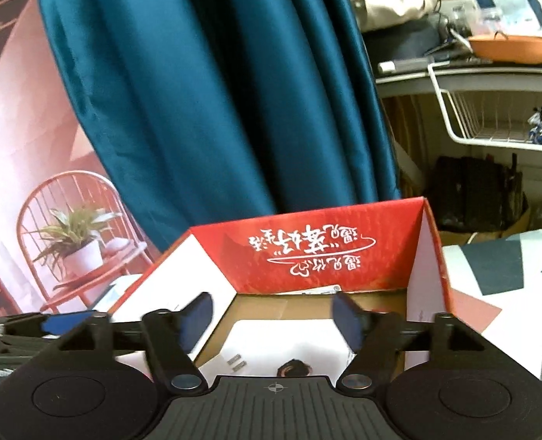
1. As seen in the photo, which lies farther from the camera: point (196, 248) or point (269, 218)? Answer in a sentence.
Of point (196, 248) and point (269, 218), the one sitting further away is point (196, 248).
2. How far apart are point (486, 324) and point (392, 258) in real space, point to point? Round it. Answer in a sentence.
Taking depth into account, point (486, 324) and point (392, 258) are 0.14 m apart.
3. How far away does point (392, 258) sit from the point where this was shot? Round it. Answer in a sentence.
The range from the camera to point (392, 258) is 0.30 m.
4. Any idea how far point (209, 226) is from point (196, 248)? Round it. Answer in a sentence.
The 3D distance between point (209, 226) and point (196, 248) comes to 0.04 m.
5. distance camera point (296, 43)
Round it. Answer in a sentence.
Measured from the camera, point (296, 43) is 0.31 m away.
6. camera to point (486, 324) distance pls
Round it. Answer in a sentence.
From where the picture was taken, point (486, 324) is about 0.23 m away.
7. How far from the camera would you say point (320, 133) is? Round it. Answer in a sentence.
In this image, the depth of point (320, 133) is roughly 0.36 m.
8. Quick one: depth of point (209, 226)? Round it. Answer in a sentence.
Seen from the camera, point (209, 226) lies at a depth of 0.38 m.
